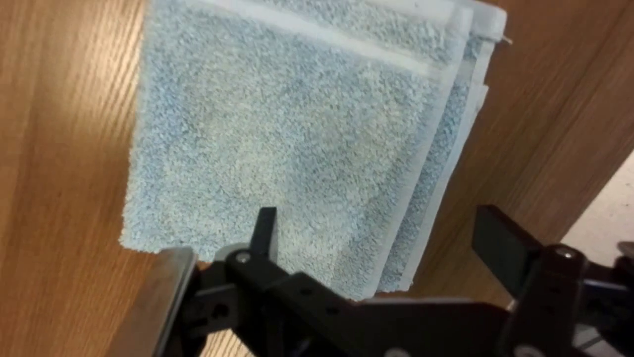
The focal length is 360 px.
In the depth comparison of point (415, 322) and point (582, 150), the closer one is point (415, 322).
The camera is separated from point (219, 295) by 10.5 cm.
Of the pair point (111, 57) and point (533, 187), the one farther out is point (533, 187).
The estimated depth of point (139, 214) from the camera is 21.1 cm.
